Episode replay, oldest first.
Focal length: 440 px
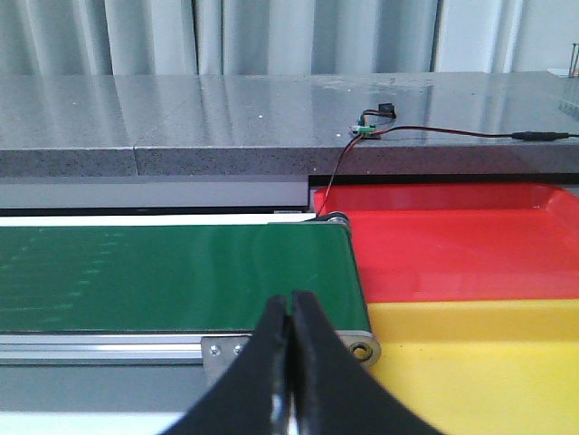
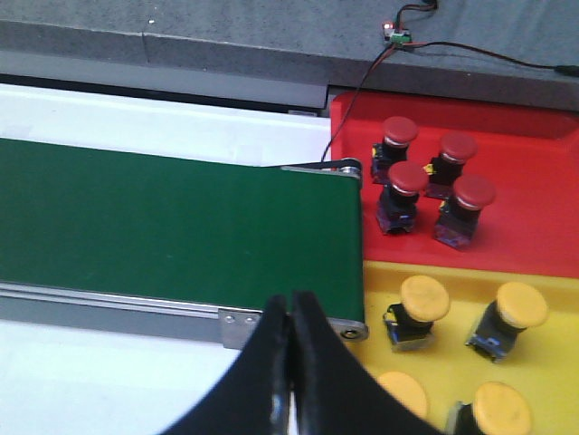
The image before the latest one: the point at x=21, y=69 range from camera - 118.0 cm
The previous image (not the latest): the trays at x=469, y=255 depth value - 49.5 cm
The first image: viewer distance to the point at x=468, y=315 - 36.6 cm
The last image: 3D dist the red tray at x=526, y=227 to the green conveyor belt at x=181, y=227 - 36.5 cm
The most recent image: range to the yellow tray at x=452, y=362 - 38.6 cm
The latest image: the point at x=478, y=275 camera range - 41.1 cm
